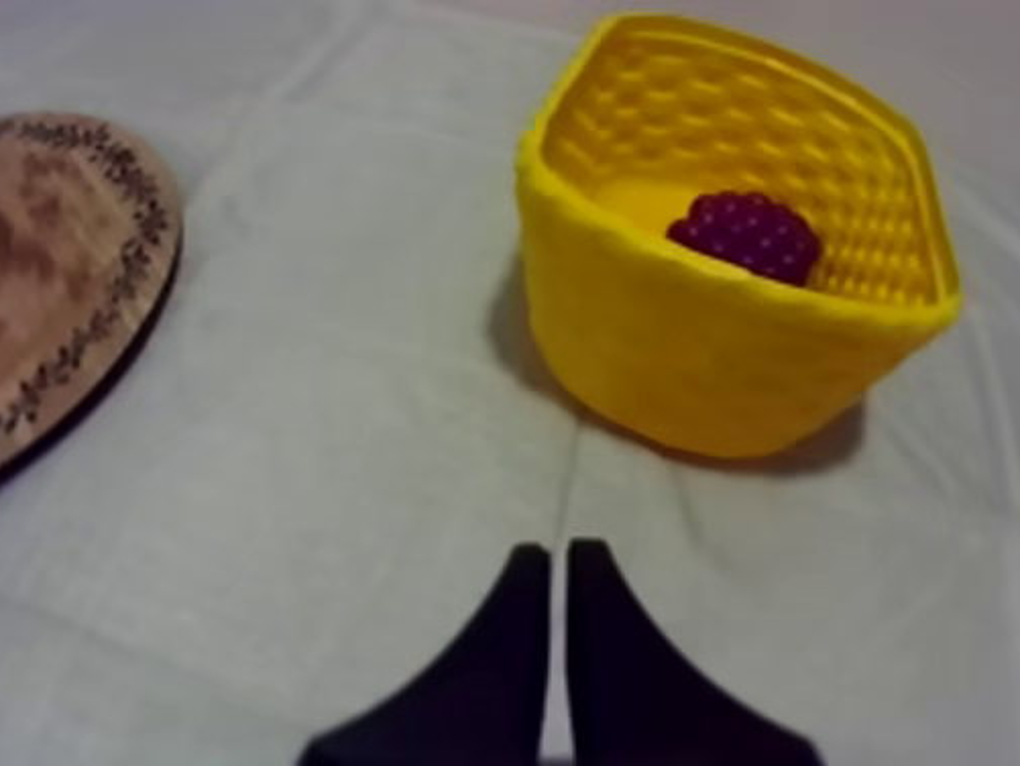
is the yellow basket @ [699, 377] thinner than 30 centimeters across Yes
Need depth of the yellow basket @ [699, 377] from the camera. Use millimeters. Roughly 288 millimeters
